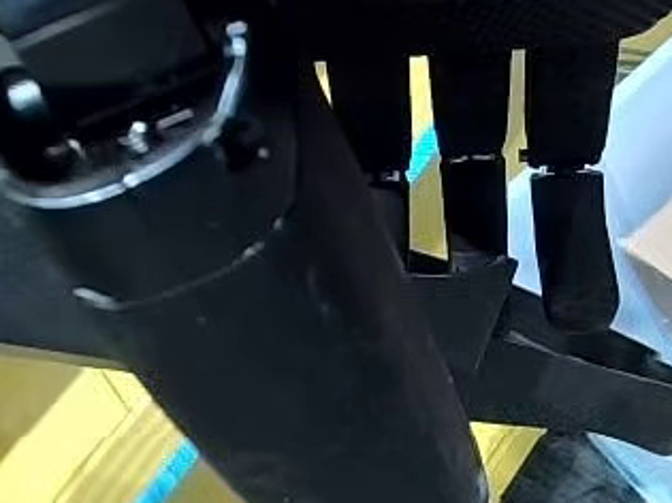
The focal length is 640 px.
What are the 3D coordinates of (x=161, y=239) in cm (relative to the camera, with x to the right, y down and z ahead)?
(-1.7, -0.1, 6.7)

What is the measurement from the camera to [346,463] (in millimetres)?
91

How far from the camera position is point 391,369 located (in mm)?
86

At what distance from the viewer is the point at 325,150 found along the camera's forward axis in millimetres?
72

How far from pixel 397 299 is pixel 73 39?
0.154ft

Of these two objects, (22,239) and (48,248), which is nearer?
(48,248)

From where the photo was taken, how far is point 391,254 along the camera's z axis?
0.280 feet

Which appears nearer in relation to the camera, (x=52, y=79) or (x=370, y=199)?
(x=52, y=79)

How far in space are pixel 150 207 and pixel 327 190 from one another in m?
0.019

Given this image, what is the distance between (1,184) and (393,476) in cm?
6.5

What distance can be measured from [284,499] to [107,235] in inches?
1.95

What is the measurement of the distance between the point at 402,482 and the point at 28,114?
70 millimetres

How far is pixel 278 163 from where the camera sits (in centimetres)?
6.7

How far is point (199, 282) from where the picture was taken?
0.232ft

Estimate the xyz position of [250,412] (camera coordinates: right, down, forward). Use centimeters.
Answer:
(-1.1, 2.1, 8.2)

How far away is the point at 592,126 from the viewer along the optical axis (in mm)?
144

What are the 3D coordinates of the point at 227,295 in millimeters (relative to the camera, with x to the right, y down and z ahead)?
(-12, 5, 72)

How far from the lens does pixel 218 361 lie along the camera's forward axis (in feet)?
0.251

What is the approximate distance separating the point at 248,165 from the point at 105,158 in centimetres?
1.3

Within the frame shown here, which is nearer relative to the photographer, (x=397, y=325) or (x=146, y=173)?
(x=146, y=173)

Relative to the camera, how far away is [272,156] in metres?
0.066
